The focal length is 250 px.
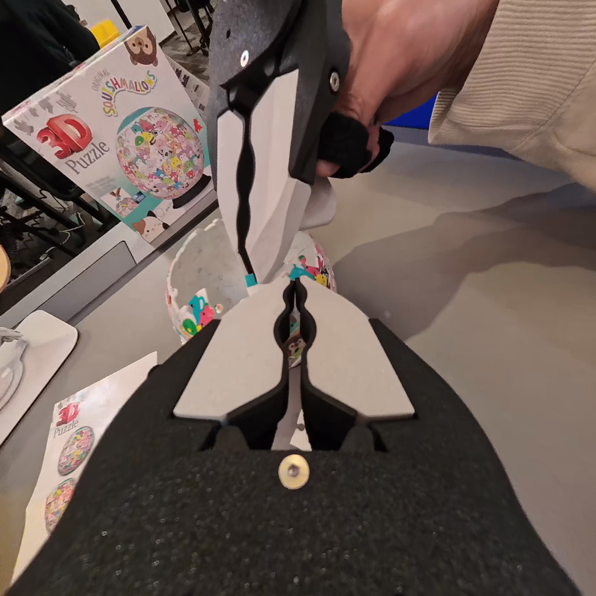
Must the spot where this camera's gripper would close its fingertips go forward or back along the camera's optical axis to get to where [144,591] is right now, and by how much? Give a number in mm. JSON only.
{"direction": "back", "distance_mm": 107}

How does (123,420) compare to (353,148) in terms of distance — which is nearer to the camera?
(123,420)

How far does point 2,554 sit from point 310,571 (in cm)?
40.1

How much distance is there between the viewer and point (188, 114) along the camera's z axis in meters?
0.36

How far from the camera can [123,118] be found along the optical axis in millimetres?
317

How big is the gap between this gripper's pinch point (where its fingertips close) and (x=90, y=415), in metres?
0.31

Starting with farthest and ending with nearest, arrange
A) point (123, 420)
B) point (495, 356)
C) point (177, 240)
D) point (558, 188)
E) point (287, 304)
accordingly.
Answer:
point (177, 240) → point (558, 188) → point (495, 356) → point (287, 304) → point (123, 420)

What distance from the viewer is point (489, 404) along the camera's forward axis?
17.8 cm

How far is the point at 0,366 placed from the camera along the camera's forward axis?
14.57 inches

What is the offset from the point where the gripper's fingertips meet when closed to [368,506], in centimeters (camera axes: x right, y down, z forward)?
(1.4, 4.7, -9.9)

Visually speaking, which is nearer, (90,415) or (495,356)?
(495,356)

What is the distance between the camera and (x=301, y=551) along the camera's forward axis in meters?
0.04

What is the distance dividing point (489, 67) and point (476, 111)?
0.070ft

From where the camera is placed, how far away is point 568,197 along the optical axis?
23.1 cm

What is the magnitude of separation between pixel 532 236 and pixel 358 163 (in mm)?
200

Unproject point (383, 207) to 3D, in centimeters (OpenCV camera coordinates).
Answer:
(10.2, -10.8, 29.7)

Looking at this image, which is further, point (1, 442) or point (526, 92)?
point (1, 442)

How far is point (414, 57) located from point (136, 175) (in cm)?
37.6

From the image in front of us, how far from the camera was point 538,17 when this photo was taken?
11.8cm

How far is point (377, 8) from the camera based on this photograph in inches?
4.49

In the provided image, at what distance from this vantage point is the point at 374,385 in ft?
0.23

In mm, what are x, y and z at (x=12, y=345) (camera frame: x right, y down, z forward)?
(-439, 74, 385)

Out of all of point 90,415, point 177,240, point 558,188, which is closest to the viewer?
point 558,188

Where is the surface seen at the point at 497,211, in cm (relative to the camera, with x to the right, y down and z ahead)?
(19.7, -8.6, 24.8)

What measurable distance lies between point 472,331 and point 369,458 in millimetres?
199

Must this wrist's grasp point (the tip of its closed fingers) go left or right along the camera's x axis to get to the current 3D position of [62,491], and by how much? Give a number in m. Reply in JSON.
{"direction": "left", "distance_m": 0.228}

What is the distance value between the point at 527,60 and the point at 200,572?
0.23 m
